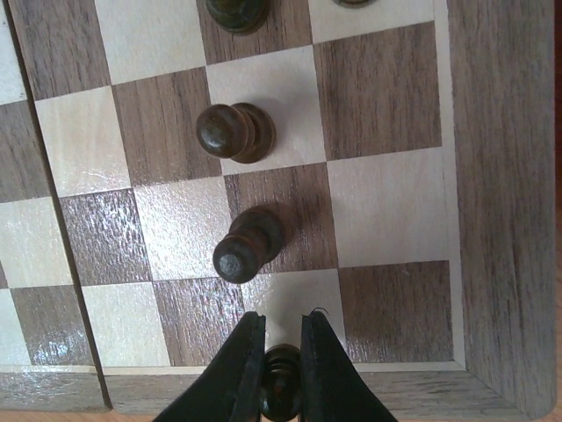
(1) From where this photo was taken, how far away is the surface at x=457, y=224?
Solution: From the viewpoint of this photo, the surface at x=457, y=224 is 9.1 cm away.
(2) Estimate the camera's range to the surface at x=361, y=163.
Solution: The image puts the surface at x=361, y=163 at a depth of 9.3 cm.
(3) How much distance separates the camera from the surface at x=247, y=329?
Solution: The range from the camera to the surface at x=247, y=329 is 8.0 cm.
